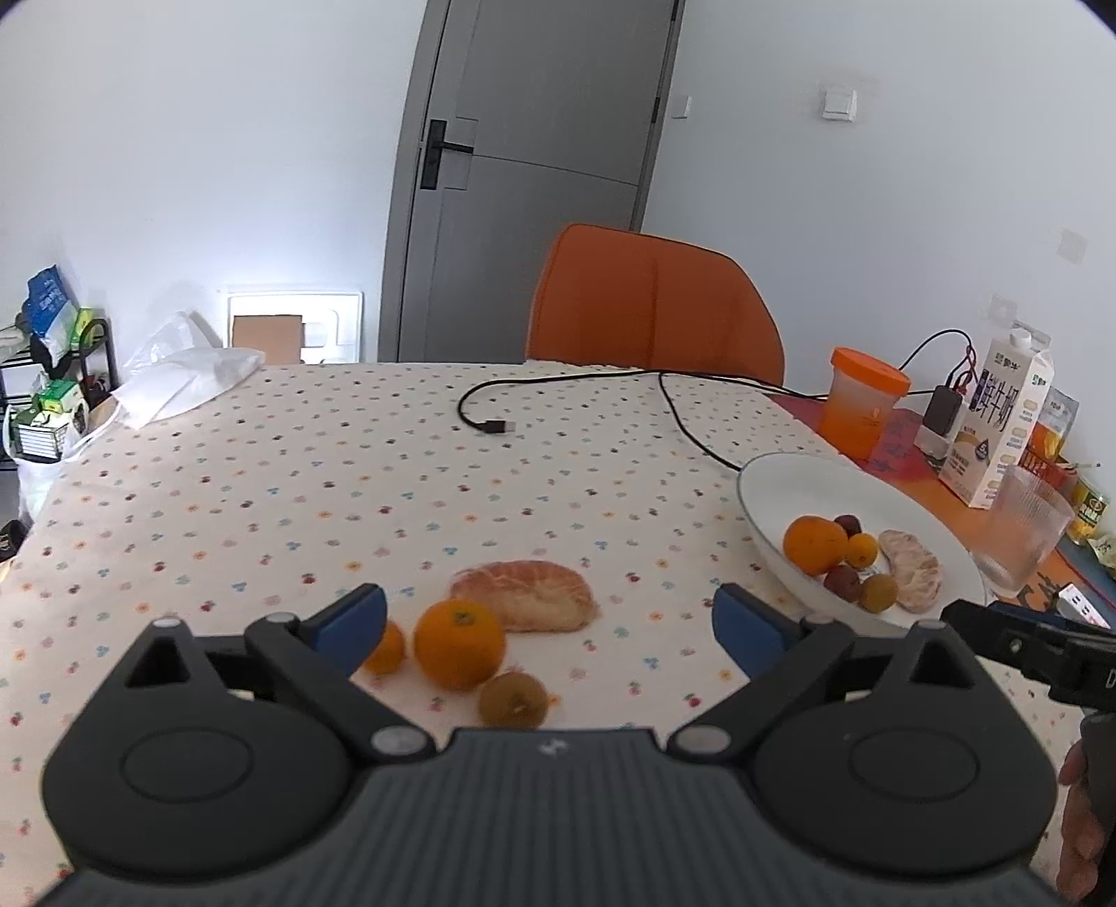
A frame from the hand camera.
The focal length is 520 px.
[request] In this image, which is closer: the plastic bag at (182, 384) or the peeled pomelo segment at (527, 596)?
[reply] peeled pomelo segment
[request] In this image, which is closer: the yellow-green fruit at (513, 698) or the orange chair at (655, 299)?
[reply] yellow-green fruit
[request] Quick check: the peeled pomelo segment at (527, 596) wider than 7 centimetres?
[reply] no
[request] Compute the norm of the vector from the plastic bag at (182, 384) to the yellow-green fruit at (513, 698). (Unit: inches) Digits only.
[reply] 14.4
